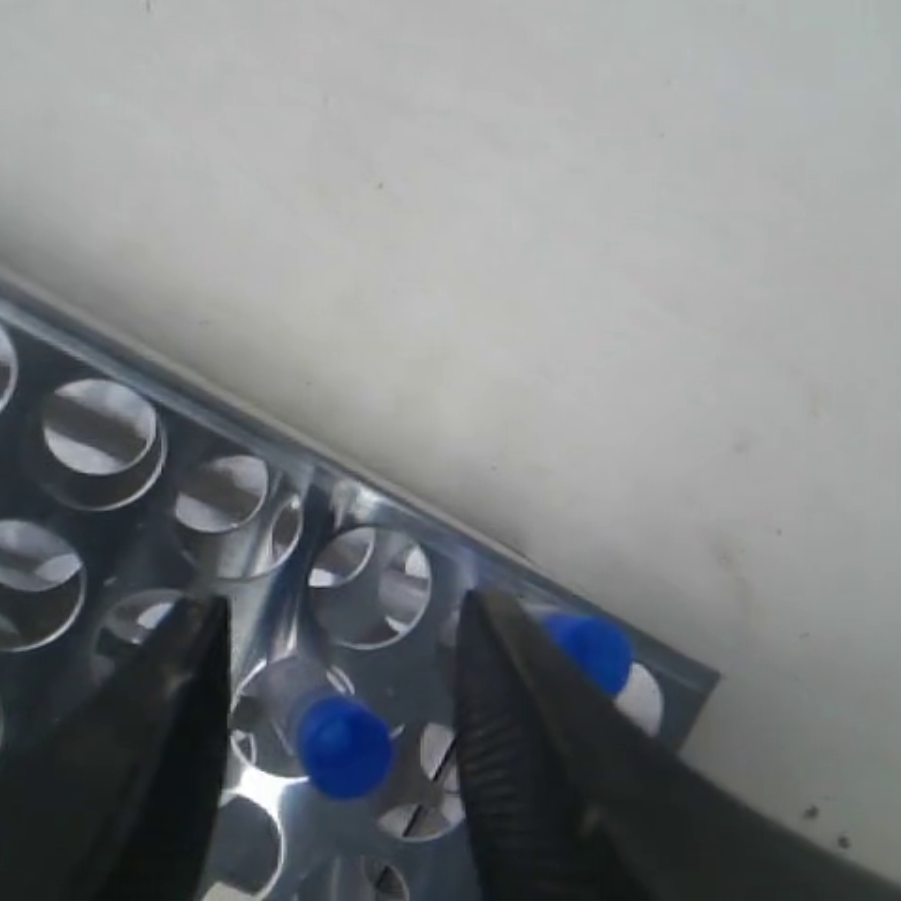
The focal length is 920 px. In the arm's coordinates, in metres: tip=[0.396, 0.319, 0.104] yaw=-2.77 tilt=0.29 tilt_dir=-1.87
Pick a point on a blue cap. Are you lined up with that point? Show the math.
Blue cap: pixel (344, 742)
Where the gripper would land: (306, 573)
Offset right in the picture ≈ 0.000 m
Offset up in the picture ≈ -0.013 m
Picture right, in the arm's axes = (cos(yaw), sin(yaw)) = (cos(-2.77), sin(-2.77)) = (-0.932, -0.363)
Picture up, in the arm's axes = (-sin(yaw), cos(yaw)) = (0.363, -0.932)
Move = offset right · picture right + offset up · picture up = 0.000 · (-0.932, -0.363) + (-0.013) · (0.363, -0.932) = (-0.005, 0.012) m
Target = tip + move = (0.396, 0.319) + (-0.005, 0.012) = (0.391, 0.331) m
Length of the move = √((-0.005)² + 0.012²) = 0.013 m
Lined up (within 0.02 m)? 0.013 < 0.02, so yes
